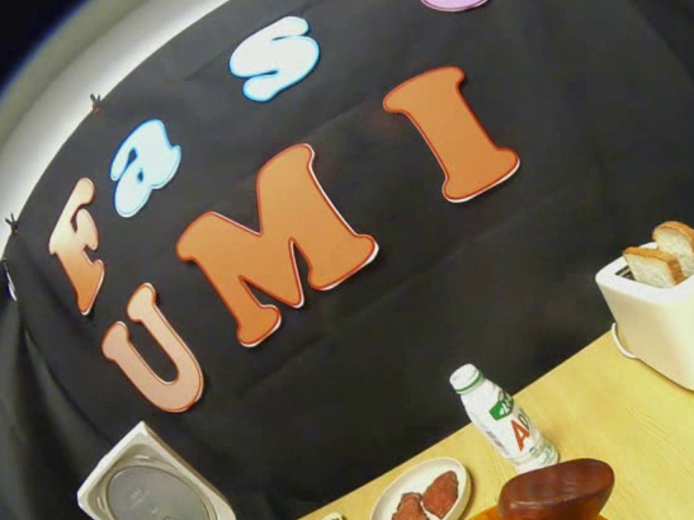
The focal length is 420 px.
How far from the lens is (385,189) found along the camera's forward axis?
2.596 feet

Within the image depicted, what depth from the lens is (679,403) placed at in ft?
1.107

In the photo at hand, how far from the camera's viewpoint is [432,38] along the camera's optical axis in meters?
0.758

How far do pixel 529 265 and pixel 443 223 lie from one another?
0.197m

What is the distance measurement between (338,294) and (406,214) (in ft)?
0.724

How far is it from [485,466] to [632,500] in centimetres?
28.4

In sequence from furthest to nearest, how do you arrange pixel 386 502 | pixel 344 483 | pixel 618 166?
pixel 344 483, pixel 618 166, pixel 386 502

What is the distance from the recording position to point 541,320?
0.745 m

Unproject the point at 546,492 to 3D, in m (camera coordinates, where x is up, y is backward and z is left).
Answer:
(-0.068, -0.079, -0.046)

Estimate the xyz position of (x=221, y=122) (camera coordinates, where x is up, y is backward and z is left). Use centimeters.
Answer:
(34.8, -85.7, 31.9)

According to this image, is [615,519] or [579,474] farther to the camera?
[615,519]

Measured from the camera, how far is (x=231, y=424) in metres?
0.904

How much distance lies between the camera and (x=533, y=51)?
71.3 cm

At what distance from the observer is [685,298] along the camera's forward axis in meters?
0.304

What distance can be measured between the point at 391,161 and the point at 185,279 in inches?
20.79

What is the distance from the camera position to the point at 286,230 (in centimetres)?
83.2

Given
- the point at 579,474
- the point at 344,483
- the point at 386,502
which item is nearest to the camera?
the point at 579,474

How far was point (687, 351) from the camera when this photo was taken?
31.5 centimetres

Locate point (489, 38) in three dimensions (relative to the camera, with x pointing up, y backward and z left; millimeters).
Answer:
(553, -732, -232)

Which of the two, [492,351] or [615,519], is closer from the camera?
[615,519]

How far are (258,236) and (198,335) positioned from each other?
0.946 feet

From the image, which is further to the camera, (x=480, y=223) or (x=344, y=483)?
(x=344, y=483)

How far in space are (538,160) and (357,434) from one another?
0.764m
